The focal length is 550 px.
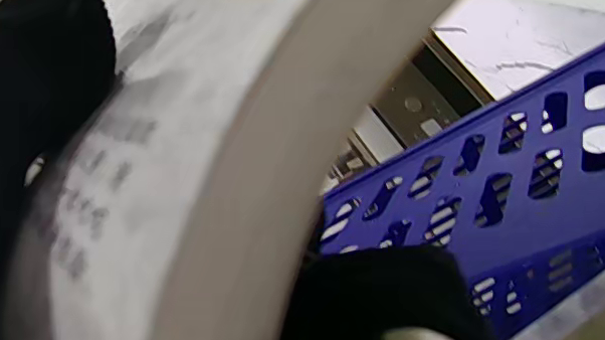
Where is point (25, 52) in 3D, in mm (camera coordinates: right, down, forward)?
(-37, -16, 68)

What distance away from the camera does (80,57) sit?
74mm

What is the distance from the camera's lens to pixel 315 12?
61mm

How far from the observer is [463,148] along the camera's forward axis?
31.0 cm

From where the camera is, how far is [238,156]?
0.06 metres

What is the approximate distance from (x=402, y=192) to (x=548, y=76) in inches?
4.57

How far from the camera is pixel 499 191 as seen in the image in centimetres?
26.6

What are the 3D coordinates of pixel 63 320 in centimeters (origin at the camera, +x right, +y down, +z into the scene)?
(-2.6, 1.7, 5.7)

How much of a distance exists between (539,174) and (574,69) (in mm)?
105

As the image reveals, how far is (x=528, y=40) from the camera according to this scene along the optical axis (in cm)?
45.2

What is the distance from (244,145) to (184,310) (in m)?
0.02

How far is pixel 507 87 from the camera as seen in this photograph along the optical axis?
500 millimetres

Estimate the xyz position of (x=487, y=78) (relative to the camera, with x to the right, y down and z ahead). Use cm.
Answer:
(14.8, -7.7, 51.4)

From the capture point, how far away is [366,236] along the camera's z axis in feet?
0.88

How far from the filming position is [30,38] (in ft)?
0.23
